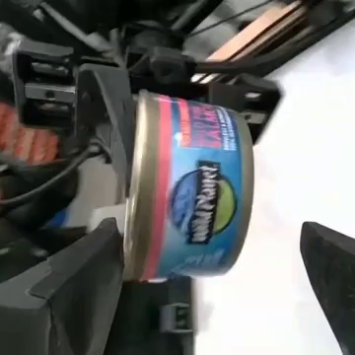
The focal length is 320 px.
The gap between the jaw tips and the tin at pixel column 186, row 198 is about 16 mm.
